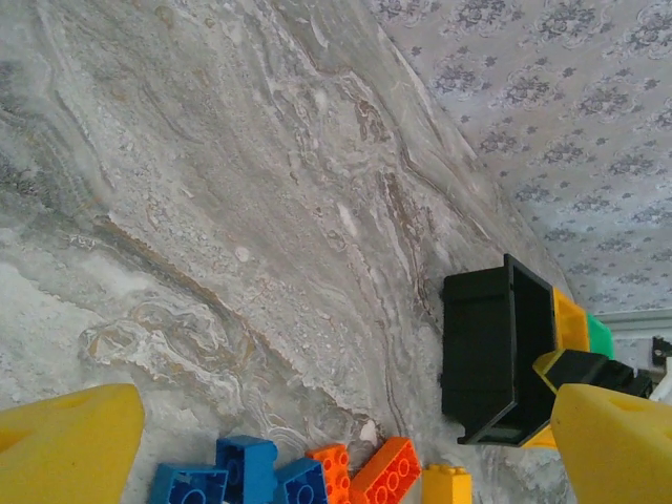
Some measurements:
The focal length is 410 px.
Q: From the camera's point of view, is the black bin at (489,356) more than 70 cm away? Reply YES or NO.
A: NO
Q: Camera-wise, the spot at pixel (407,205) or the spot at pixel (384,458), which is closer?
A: the spot at pixel (384,458)
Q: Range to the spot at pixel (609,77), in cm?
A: 45.7 cm
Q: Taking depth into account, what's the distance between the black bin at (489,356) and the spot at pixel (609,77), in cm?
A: 34.2 cm
